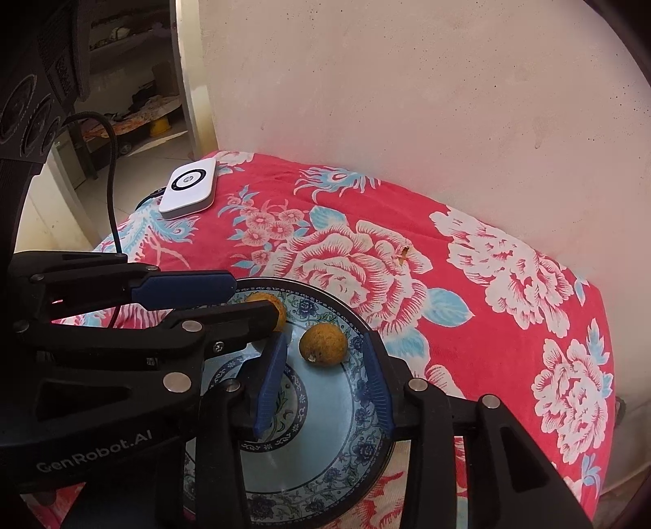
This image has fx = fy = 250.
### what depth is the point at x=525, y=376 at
4.9 in

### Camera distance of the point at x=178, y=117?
80.6 in

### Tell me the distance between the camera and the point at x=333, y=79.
7.2 in

